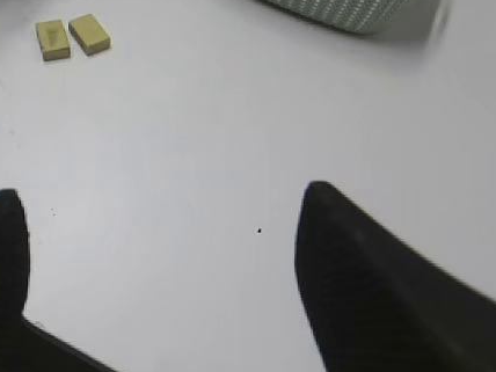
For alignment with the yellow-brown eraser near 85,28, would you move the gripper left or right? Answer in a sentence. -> With the gripper as reference, the yellow-brown eraser near 85,28 sits to the left.
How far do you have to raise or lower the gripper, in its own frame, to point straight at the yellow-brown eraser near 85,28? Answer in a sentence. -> The TCP, moving up or down in gripper coordinates to center on the yellow-brown eraser near 85,28, needs to go 0.055 metres down.
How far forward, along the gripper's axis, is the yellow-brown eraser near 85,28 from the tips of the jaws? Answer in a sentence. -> Counting only the direction the gripper points, the yellow-brown eraser near 85,28 is ahead of the jaw tips by 0.348 metres.
